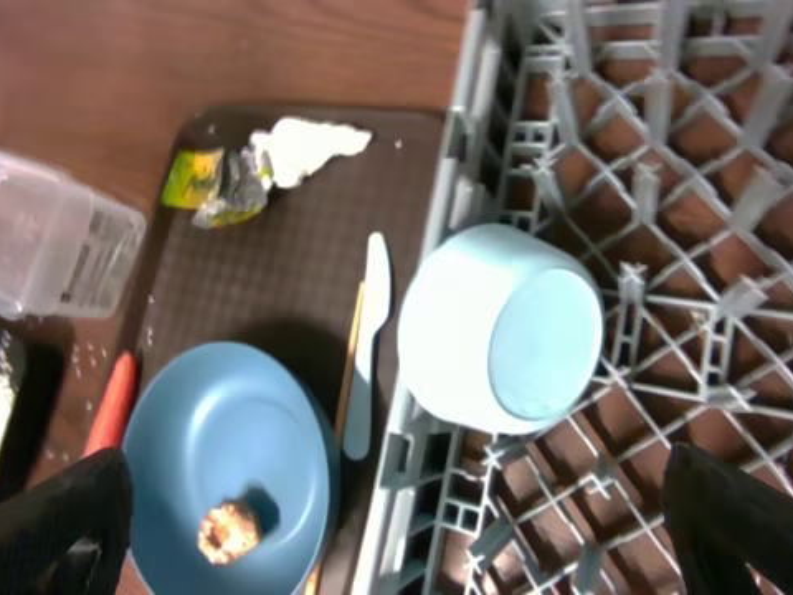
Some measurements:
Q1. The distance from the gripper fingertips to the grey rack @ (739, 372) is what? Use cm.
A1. 29.2 centimeters

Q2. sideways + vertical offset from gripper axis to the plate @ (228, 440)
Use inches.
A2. 5.7 inches to the left; 8.7 inches down

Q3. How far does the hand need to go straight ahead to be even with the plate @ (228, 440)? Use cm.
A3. 27.9 centimeters

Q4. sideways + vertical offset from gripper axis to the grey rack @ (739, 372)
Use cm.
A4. 19.6 centimeters to the right; 9.9 centimeters down

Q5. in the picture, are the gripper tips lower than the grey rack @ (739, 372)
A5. yes

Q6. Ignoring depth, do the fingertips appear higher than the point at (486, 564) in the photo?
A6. yes

